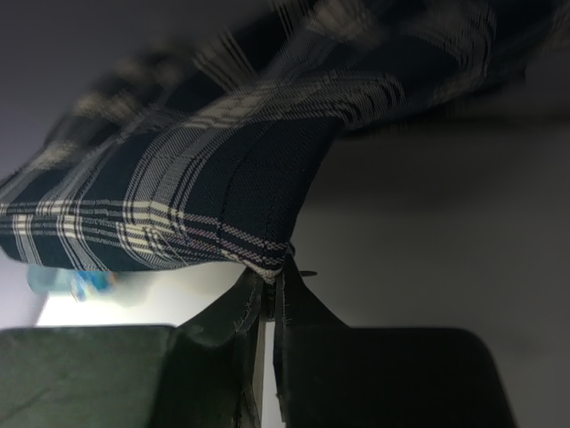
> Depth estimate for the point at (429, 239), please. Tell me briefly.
The camera is 42.1 cm from the point at (429, 239).
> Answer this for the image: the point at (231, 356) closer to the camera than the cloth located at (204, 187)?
yes
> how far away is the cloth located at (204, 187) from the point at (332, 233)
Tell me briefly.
Just about 37.5 cm.
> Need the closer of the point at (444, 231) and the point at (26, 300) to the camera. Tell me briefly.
Looks like the point at (444, 231).
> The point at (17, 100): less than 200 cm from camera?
yes
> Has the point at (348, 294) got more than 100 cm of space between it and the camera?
no
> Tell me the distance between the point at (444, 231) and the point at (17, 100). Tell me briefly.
Close to 82.8 cm.
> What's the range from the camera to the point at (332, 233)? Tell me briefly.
Looks like 49.2 cm.
